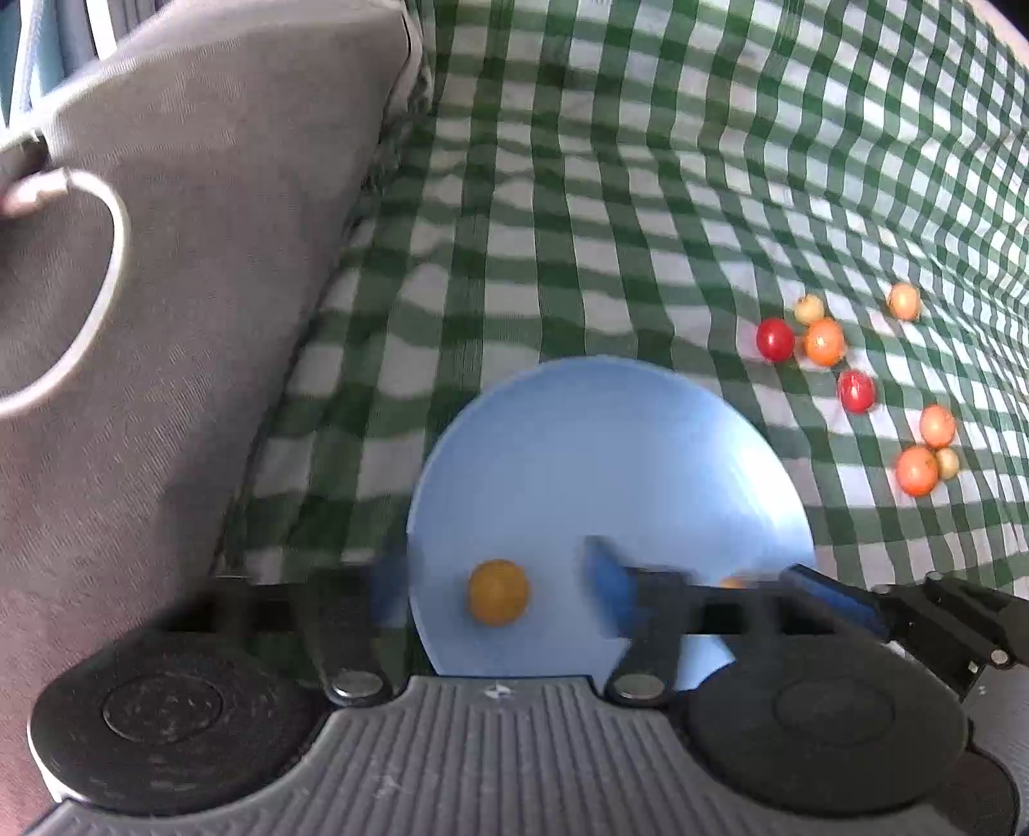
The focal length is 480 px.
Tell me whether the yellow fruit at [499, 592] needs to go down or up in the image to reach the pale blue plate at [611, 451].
up

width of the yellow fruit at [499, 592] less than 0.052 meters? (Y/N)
Y

